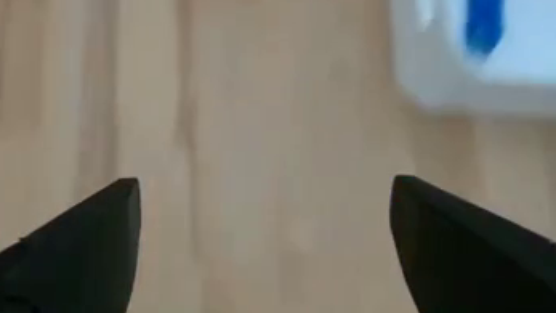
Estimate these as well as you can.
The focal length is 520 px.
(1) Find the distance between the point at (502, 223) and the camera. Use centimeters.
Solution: Roughly 9 centimeters.
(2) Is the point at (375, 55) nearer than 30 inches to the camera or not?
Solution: Yes.
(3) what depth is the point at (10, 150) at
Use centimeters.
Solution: Roughly 29 centimeters.
